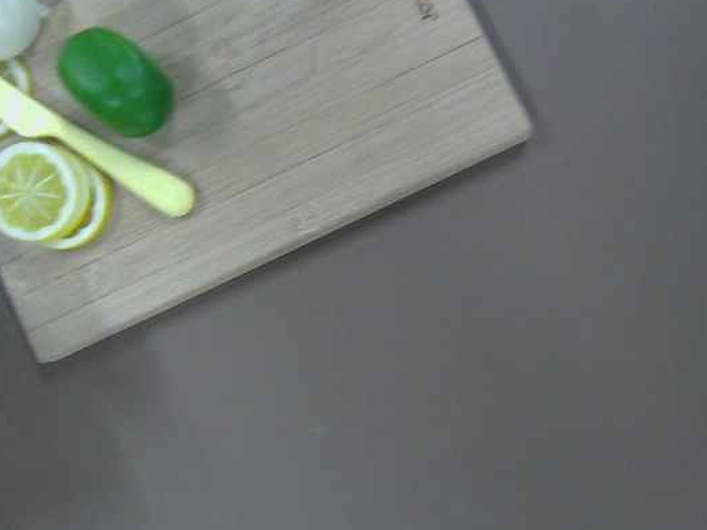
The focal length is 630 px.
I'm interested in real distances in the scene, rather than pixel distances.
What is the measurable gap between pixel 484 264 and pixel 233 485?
20.2cm

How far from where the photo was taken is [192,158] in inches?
15.18

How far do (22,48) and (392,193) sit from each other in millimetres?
238

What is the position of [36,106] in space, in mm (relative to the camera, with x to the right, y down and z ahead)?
(-188, -94, 388)

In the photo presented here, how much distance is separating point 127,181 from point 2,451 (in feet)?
0.622

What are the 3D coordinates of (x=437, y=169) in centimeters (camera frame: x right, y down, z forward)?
(4.9, -5.6, 36.9)

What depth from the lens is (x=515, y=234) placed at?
1.228 feet

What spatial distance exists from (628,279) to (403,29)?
19.9 cm

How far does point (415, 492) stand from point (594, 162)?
0.223 m

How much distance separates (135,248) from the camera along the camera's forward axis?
0.385 metres

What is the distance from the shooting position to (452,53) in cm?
37.4

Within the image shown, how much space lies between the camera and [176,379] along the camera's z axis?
15.45 inches

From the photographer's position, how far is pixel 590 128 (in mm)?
374

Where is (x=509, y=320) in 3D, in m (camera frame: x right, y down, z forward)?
(0.092, 0.033, 0.370)

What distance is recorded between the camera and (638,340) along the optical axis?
0.360 metres

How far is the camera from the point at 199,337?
393 millimetres

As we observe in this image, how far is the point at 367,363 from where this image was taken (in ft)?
1.242

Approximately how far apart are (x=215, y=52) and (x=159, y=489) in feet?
0.878
